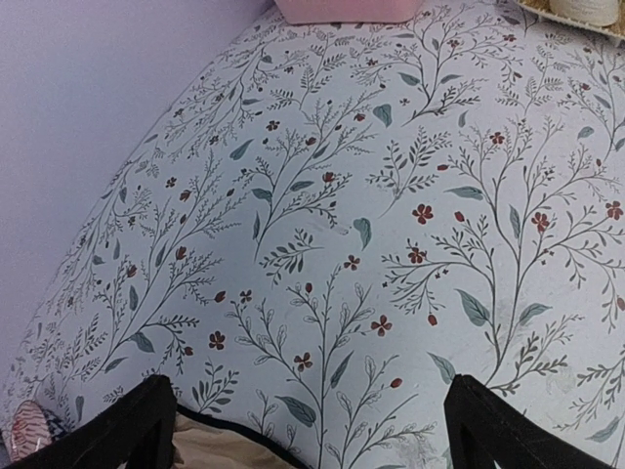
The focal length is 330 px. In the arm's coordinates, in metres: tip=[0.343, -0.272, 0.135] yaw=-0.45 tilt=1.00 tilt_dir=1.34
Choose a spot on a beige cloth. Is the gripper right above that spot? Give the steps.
Beige cloth: pixel (205, 447)
Going straight down, the gripper lands at: (373, 398)
Error right in the picture ≈ -0.122 m
Error up in the picture ≈ -0.041 m
Picture right, in the arm's axes = (cos(yaw), sin(yaw)) = (cos(-0.45), sin(-0.45)) = (0.900, -0.435)
Picture up, in the arm's axes = (-sin(yaw), cos(yaw)) = (0.435, 0.900)
Move = error right * picture right + error up * picture up = -0.122 * (0.900, -0.435) + (-0.041) * (0.435, 0.900) = (-0.128, 0.016) m
New position = tip + move = (0.343, -0.272) + (-0.128, 0.016) = (0.215, -0.256) m
Length of the move = sqrt((-0.128)^2 + 0.016^2) = 0.129 m
Lined up (within 0.02 m)? 0.129 >= 0.02, so no
